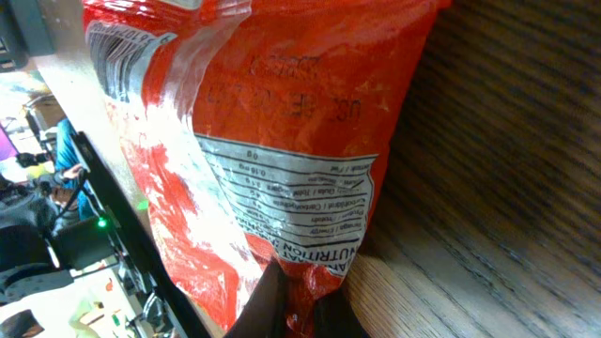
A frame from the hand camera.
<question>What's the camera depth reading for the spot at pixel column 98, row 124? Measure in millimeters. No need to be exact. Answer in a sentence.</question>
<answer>Looking through the camera, the spot at pixel column 98, row 124 is about 374 mm away.</answer>
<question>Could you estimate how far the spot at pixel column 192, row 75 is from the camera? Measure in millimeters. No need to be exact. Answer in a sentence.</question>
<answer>Looking through the camera, the spot at pixel column 192, row 75 is about 82 mm away.</answer>
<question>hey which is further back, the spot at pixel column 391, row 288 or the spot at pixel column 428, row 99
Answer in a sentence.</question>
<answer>Of the spot at pixel column 391, row 288 and the spot at pixel column 428, row 99, the one farther from the camera is the spot at pixel column 391, row 288.</answer>
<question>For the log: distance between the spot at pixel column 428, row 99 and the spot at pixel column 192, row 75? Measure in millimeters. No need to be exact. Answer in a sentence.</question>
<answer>The segment joining the spot at pixel column 428, row 99 and the spot at pixel column 192, row 75 has a length of 60 mm.</answer>
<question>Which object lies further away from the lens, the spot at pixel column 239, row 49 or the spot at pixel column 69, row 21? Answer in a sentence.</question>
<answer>For the spot at pixel column 239, row 49 versus the spot at pixel column 69, row 21, the deeper object is the spot at pixel column 69, row 21.</answer>
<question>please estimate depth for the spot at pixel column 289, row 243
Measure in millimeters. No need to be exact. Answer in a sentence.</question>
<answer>In camera coordinates, the spot at pixel column 289, row 243 has a depth of 75 mm.</answer>
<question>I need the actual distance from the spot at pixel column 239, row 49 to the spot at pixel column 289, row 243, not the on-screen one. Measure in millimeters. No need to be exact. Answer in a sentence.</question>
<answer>The distance from the spot at pixel column 239, row 49 to the spot at pixel column 289, row 243 is 49 mm.</answer>
